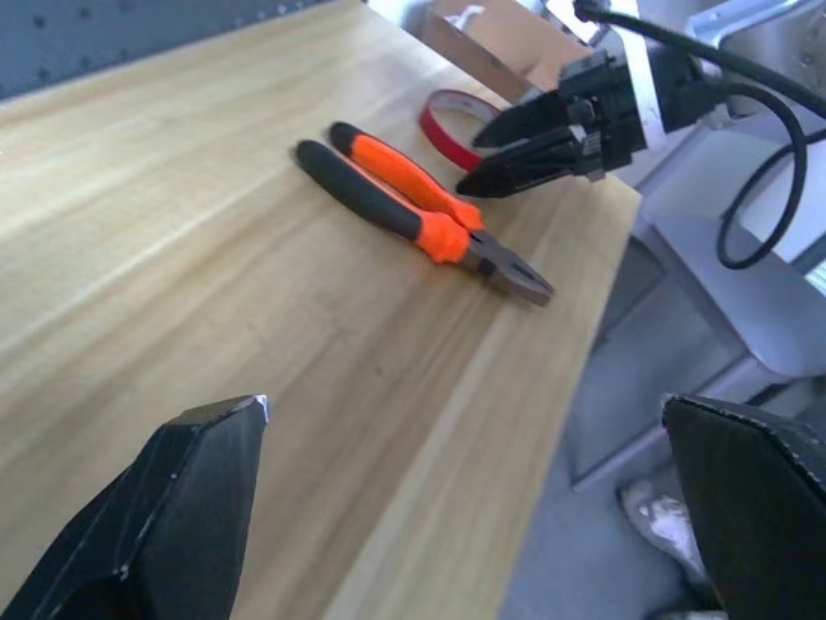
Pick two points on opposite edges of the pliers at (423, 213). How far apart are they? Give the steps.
True span ≈ 14.8 cm
Endpoints: (317, 142), (551, 298)
Apparent span = √((551 − 317)² + (298 − 142)²) = 281 px
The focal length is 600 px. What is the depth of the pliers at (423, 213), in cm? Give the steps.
Depth = focal length × true span ÷ apparent span = 600 × 14.8 ÷ 281 = 31.6 cm
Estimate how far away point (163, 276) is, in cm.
23.8
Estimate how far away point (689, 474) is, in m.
0.10
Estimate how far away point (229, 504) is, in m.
0.09
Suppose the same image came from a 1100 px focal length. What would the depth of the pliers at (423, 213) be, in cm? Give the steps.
Depth = focal length × true span ÷ apparent span = 1100 × 14.8 ÷ 281 = 57.9 cm
